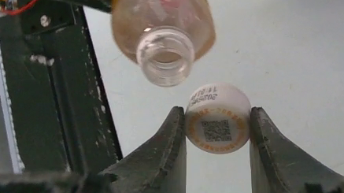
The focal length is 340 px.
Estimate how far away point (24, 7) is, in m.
0.480
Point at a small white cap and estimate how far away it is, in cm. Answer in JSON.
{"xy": [217, 116], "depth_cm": 13.6}
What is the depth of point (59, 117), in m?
0.446
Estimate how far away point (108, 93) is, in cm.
46.0
